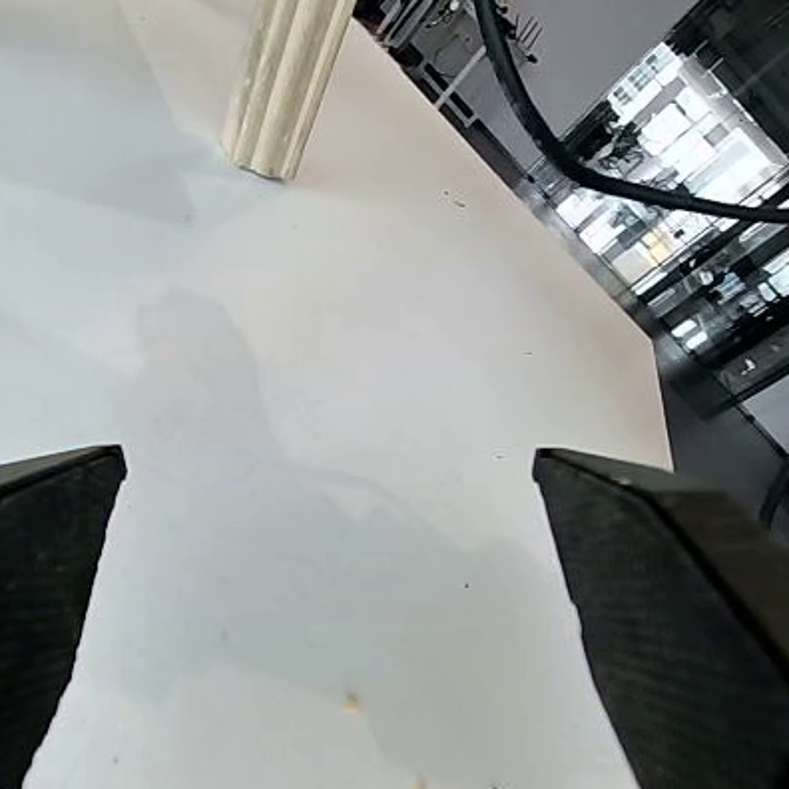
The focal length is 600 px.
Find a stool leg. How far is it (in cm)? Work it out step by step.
Location: (299, 22)
Edges: (257, 16), (341, 45)
Size in the image = √((341 - 257)² + (45 - 16)²) = 89 px
Real size ≈ 3.7 cm
Depth = focal length × real size / size in the image = 600 × 3.7 / 89 = 24.9 cm
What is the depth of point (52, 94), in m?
0.22
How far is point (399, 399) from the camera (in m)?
0.25
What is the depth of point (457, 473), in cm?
24.3
